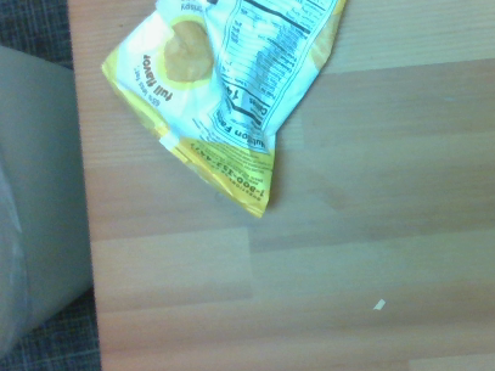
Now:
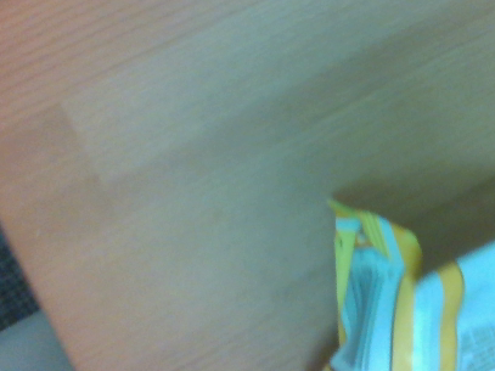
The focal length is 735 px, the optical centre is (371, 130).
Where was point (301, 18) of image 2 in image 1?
out of view
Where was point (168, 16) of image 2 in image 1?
out of view
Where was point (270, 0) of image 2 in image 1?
out of view
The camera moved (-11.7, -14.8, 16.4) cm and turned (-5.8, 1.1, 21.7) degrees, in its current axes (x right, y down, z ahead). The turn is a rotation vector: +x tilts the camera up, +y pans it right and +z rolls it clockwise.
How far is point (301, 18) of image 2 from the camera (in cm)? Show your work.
In image 1: out of view, so can't triangulate
Depth by eye ≈ 22.5 cm
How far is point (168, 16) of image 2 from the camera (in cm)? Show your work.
In image 1: out of view, so can't triangulate
Depth by eye ≈ 22.4 cm
